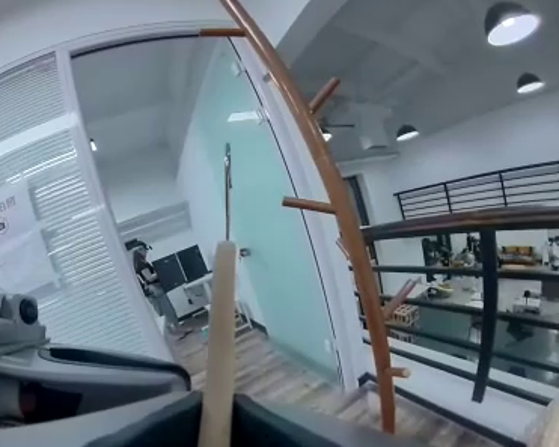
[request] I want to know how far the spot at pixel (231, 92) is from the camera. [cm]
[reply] 148.7 cm.
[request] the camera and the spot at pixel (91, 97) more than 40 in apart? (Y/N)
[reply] Y.
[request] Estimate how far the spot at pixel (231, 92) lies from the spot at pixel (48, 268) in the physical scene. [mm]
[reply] 1478 mm.
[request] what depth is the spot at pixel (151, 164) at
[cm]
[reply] 387.6 cm.
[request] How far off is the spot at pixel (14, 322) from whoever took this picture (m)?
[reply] 0.073 m.
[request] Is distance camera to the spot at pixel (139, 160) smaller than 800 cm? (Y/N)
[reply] Y.
